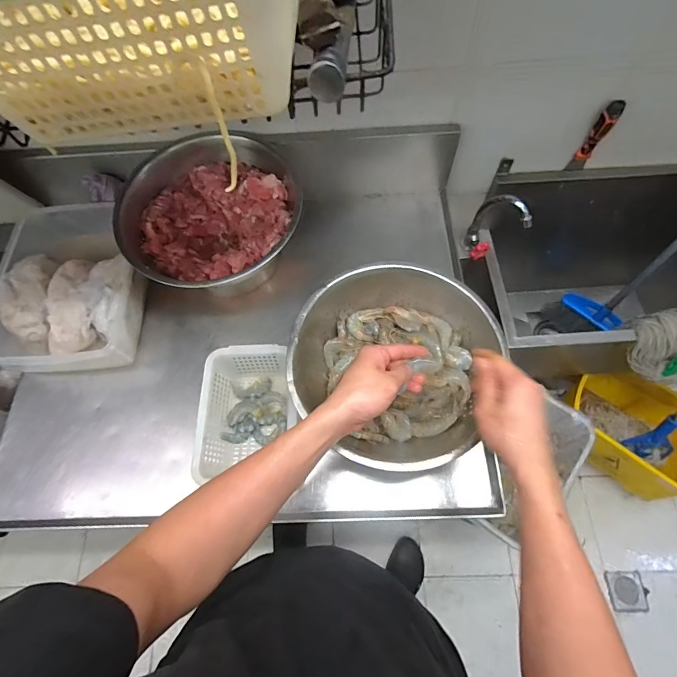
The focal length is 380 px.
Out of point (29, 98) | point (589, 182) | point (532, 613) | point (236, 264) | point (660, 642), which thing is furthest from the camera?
point (660, 642)

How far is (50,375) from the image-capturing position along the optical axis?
0.728 m

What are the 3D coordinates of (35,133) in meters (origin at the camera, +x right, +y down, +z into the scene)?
(-0.251, -0.169, 0.317)

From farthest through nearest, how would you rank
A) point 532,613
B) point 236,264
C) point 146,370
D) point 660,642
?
point 660,642 > point 146,370 > point 236,264 > point 532,613

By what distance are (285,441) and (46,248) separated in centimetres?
77.8

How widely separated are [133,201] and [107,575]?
0.635 metres

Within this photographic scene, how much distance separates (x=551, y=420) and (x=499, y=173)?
679 mm

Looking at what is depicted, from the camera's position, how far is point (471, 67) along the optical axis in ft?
2.183

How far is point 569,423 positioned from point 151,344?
105.8 centimetres

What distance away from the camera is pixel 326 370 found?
679 mm

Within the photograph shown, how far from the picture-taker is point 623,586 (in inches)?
49.49

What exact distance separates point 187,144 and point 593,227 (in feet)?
3.215

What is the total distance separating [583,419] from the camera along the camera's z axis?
3.314 ft

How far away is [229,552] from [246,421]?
0.969 ft

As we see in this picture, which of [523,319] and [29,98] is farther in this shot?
[523,319]

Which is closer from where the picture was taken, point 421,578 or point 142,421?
point 142,421

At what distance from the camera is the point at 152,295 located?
2.613ft

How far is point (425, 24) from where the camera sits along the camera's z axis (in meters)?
0.600

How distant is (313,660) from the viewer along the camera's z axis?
27.5 centimetres

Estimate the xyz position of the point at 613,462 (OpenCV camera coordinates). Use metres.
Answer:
(0.884, 0.399, 1.228)

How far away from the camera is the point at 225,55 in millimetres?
271

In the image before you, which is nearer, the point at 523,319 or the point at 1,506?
the point at 1,506

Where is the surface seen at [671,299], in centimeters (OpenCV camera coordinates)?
(112.6, -13.2, 129.2)
